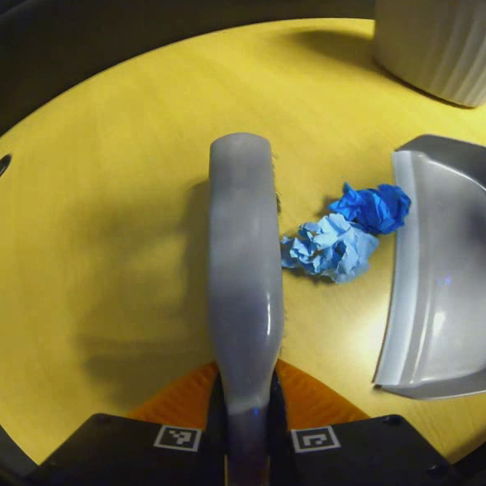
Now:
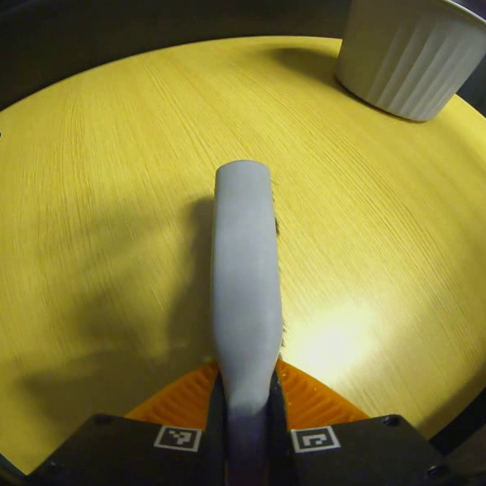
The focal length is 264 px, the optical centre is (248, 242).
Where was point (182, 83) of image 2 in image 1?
[202, 76]
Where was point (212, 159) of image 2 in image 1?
hidden
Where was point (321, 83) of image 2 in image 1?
[360, 68]
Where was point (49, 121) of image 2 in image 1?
[62, 132]
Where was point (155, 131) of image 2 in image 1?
[178, 136]
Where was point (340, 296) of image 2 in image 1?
[396, 326]
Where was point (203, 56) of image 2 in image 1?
[223, 43]
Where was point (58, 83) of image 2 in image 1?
[69, 89]
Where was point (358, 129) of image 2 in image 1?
[409, 118]
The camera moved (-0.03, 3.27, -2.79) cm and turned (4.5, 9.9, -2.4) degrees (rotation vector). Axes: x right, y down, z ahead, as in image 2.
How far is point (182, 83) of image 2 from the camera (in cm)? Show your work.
Same point in image 1: (202, 76)
Lens distortion: too large to triangulate
Estimated depth: about 26.7 cm
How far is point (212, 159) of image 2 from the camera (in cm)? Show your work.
Same point in image 1: hidden, so can't triangulate
Estimated depth: about 22.0 cm
